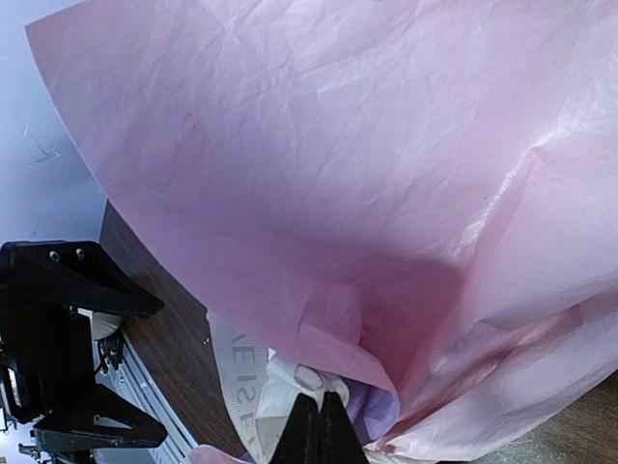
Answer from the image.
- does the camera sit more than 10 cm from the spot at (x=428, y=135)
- No.
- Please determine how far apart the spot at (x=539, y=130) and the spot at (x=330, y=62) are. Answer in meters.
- About 0.063 m.
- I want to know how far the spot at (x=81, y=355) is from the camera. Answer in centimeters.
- About 16.8 cm.
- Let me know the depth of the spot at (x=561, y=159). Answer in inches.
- About 2.9 in.
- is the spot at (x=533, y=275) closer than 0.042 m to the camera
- No.
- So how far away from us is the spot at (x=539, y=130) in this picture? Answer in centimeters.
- About 7.8 cm.
